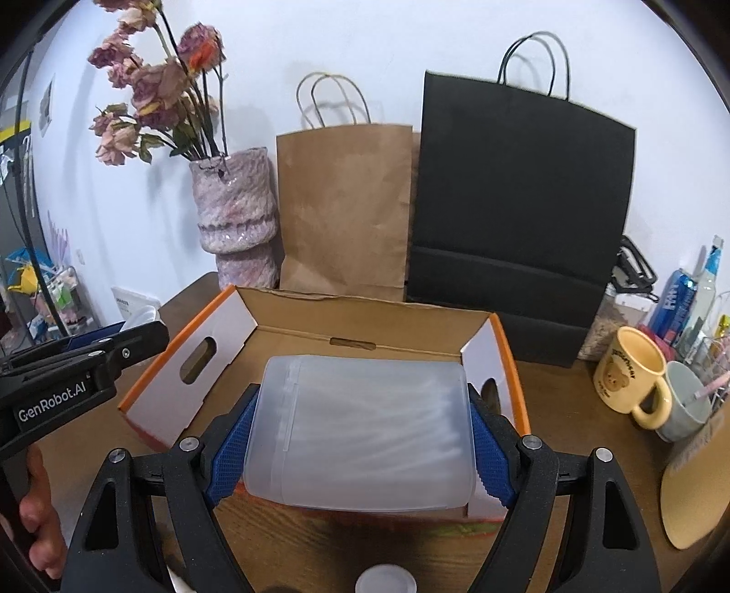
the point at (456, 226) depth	275 millimeters
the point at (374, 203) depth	330 millimeters
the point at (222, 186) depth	318 millimeters
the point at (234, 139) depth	387 millimeters
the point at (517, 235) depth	256 millimeters
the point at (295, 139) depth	333 millimeters
